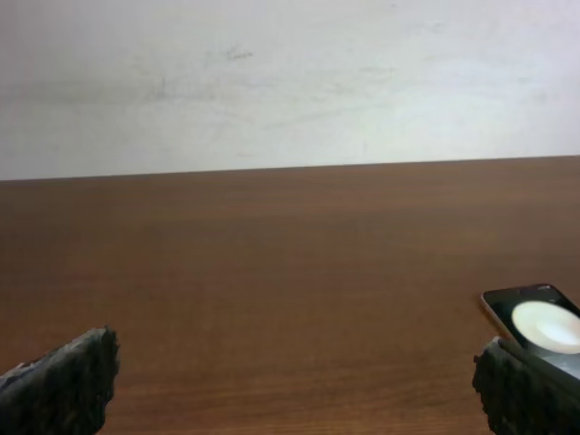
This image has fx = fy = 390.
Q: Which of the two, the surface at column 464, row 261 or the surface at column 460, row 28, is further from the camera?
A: Of the surface at column 464, row 261 and the surface at column 460, row 28, the more remote from the camera is the surface at column 460, row 28.
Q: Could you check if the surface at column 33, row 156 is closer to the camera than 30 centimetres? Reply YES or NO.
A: NO
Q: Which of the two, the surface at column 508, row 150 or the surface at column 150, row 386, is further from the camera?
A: Of the two, the surface at column 508, row 150 and the surface at column 150, row 386, the farther is the surface at column 508, row 150.
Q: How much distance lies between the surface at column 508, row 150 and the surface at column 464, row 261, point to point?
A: The distance of the surface at column 508, row 150 from the surface at column 464, row 261 is about 31.8 centimetres.
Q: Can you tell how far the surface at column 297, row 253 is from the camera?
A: In this image, the depth of the surface at column 297, row 253 is roughly 42.2 centimetres.
